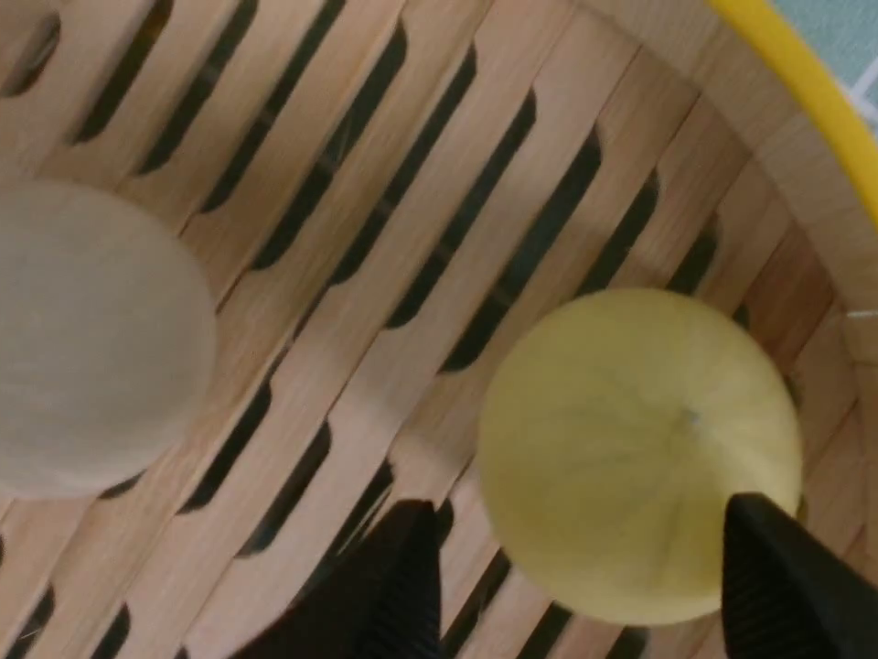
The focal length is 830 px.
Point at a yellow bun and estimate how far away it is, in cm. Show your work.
Location: (639, 415)
Edge pixels: (535, 581), (735, 324)
Size in the image = √((735 - 535)² + (581 - 324)²) = 326 px
Actual size ≈ 5.3 cm
Distance from the camera = focal length · actual size / size in the image = 830 · 5.3 / 326 = 13.5 cm
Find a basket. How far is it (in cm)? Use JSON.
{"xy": [423, 166], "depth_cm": 15.8}
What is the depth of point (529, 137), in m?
0.156
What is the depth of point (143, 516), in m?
0.160
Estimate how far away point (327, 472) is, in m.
0.161
